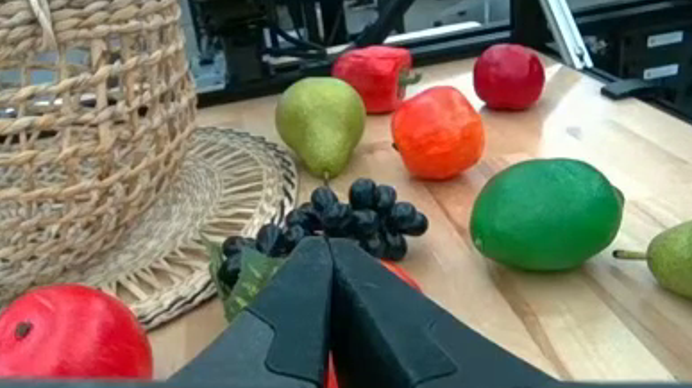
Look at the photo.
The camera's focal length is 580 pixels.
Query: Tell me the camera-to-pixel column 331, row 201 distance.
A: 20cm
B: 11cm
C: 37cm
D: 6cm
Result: C
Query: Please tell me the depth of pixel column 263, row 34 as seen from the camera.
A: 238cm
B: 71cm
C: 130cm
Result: B
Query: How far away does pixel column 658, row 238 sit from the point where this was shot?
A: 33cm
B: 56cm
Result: A
